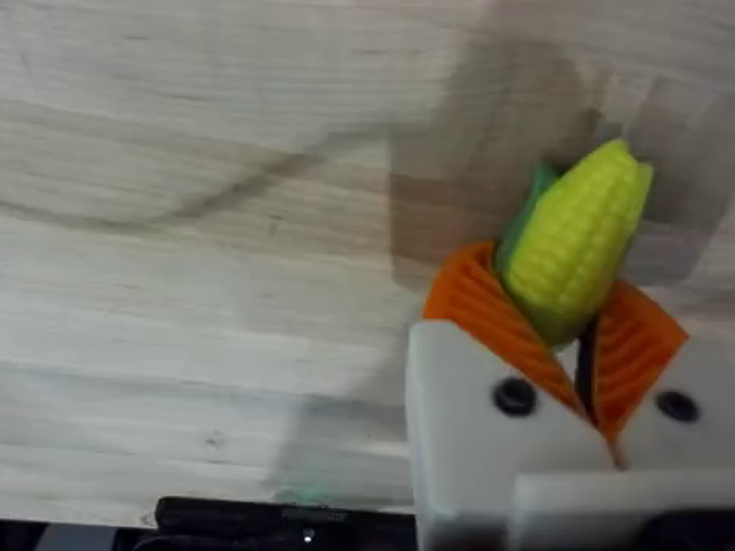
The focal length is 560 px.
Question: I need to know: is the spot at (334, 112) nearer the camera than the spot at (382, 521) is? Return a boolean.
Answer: True

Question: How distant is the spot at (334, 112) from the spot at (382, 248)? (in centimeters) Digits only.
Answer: 4.9

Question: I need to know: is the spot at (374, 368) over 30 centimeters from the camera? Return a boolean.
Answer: False

